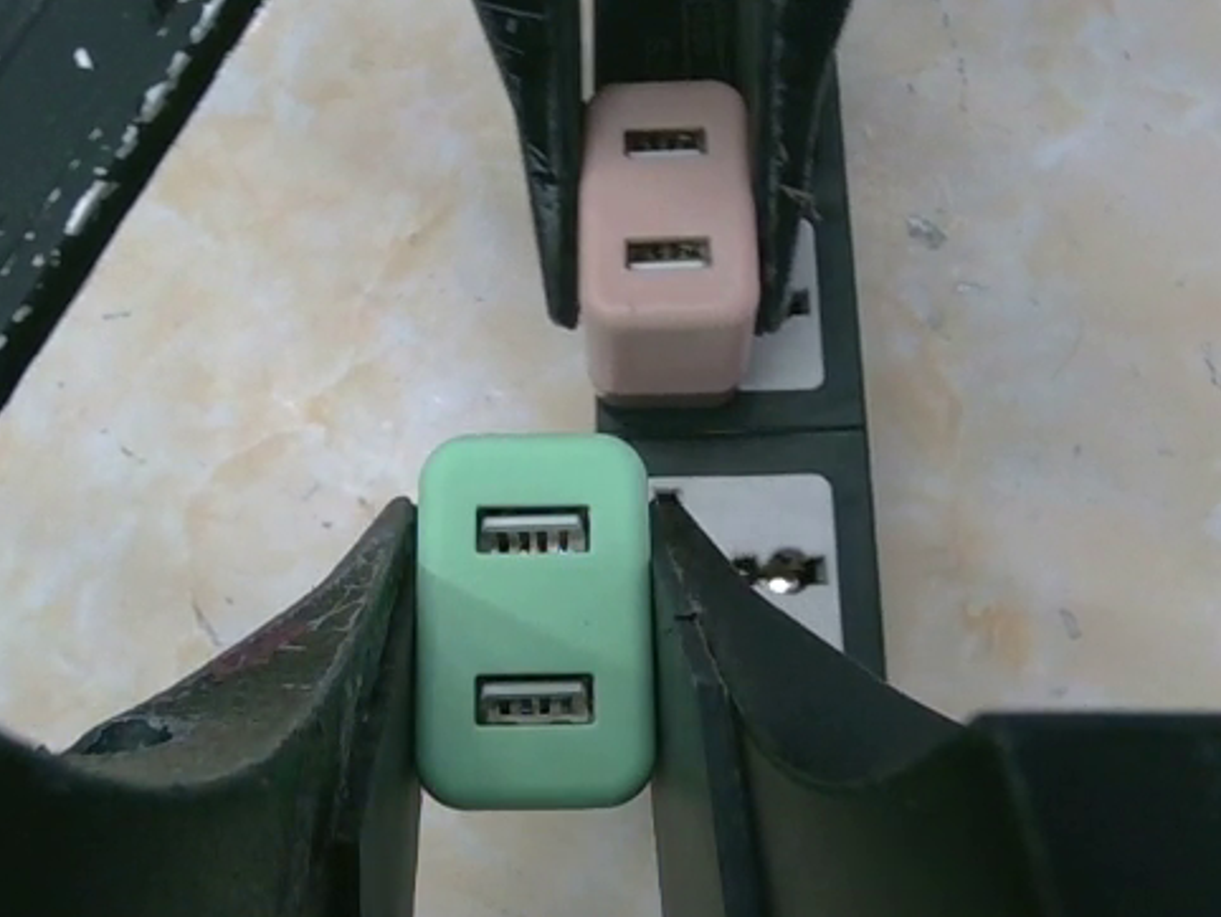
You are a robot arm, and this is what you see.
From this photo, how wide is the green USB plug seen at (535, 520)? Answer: The green USB plug seen at (535, 520): about 2.5 cm.
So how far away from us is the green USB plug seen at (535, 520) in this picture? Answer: 11.9 cm.
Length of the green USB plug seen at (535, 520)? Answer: 3.9 cm or so.
